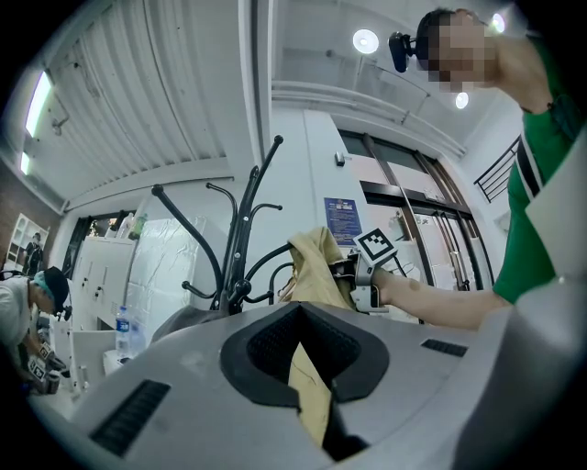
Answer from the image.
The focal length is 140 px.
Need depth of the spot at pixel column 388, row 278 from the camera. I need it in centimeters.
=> About 23.0 centimeters
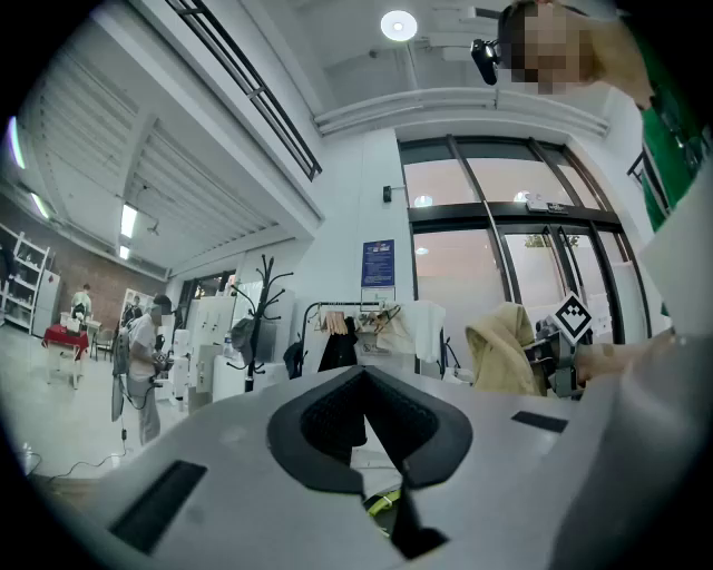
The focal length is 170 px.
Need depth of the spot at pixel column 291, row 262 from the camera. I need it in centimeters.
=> About 187.9 centimeters
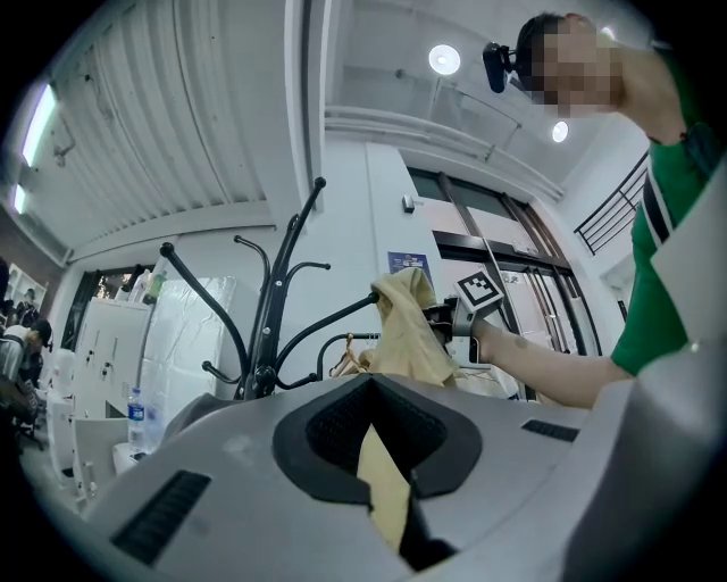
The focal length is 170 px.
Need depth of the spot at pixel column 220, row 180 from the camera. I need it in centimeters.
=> About 94.8 centimeters
